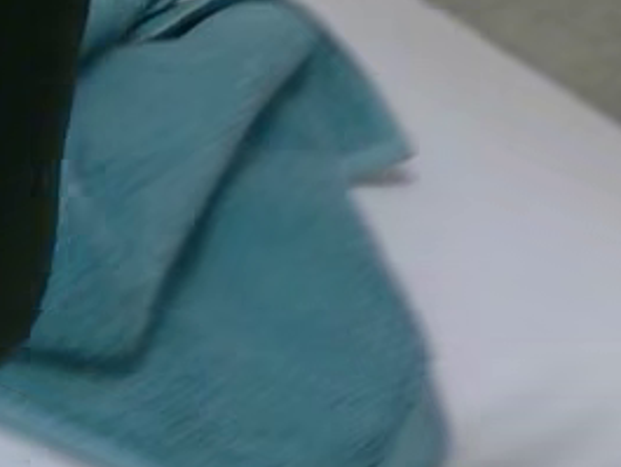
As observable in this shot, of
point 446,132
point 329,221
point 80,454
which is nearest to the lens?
point 80,454

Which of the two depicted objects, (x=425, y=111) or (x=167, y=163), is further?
(x=425, y=111)

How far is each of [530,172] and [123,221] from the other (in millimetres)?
316

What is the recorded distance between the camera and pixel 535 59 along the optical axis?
0.753m

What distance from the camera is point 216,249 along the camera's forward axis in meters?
0.342

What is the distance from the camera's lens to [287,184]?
379 mm

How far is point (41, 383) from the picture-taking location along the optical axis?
0.276 m

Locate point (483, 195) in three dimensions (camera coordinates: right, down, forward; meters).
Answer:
(0.095, -0.021, 0.497)

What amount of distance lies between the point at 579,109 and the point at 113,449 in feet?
1.772

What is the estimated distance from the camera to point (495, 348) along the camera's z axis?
1.202 ft

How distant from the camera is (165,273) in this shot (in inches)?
12.15

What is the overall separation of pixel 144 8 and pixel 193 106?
10.1 cm

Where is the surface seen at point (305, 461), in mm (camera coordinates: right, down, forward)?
(-1, 66, 272)

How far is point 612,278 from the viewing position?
1.500ft

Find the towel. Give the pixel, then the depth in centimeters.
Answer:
[226, 275], 33.2 centimeters

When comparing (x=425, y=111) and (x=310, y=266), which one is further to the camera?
(x=425, y=111)

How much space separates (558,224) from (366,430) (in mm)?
251

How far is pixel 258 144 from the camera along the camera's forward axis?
0.399 metres
